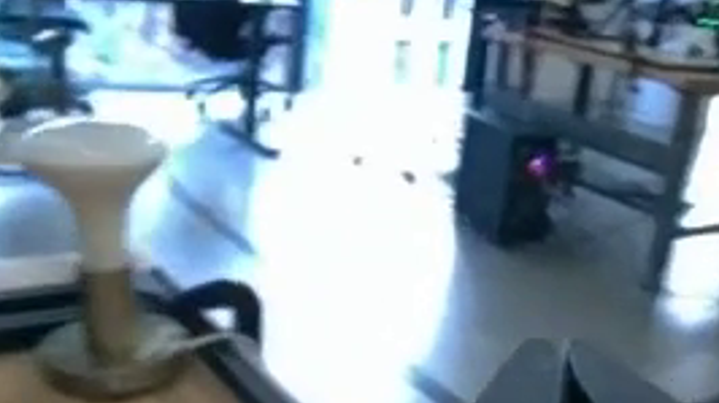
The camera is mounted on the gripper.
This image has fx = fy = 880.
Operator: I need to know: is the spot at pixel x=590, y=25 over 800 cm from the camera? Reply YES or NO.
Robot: NO
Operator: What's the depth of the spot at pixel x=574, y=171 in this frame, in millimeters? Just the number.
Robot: 3652
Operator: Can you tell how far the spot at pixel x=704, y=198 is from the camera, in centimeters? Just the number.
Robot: 357.9
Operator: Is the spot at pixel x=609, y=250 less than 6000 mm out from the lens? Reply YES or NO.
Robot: YES
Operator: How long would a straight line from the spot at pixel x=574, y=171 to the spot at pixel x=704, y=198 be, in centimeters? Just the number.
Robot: 56.8
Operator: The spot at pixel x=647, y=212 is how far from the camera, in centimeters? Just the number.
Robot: 336.1
